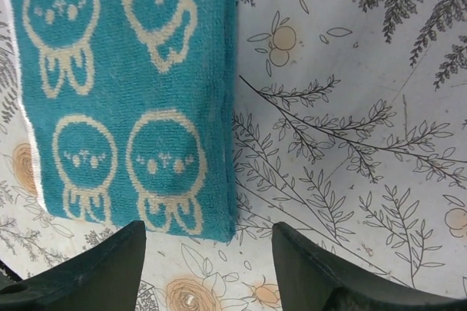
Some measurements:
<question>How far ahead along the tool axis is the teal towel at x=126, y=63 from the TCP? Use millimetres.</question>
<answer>64</answer>
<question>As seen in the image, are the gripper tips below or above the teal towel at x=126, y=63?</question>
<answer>below</answer>
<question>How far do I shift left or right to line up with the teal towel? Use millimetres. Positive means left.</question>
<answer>+39</answer>
